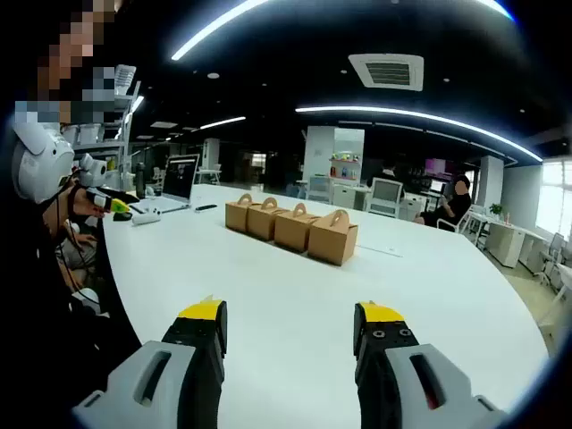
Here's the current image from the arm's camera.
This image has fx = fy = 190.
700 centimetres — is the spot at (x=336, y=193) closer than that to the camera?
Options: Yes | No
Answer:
Yes
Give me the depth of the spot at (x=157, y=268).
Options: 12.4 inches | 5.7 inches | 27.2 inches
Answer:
12.4 inches
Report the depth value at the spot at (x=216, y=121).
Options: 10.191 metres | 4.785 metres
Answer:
4.785 metres
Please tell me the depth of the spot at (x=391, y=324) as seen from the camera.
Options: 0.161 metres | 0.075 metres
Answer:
0.075 metres
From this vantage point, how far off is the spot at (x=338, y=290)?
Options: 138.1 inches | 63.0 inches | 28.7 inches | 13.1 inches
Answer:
13.1 inches
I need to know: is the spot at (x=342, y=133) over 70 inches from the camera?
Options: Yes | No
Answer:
Yes
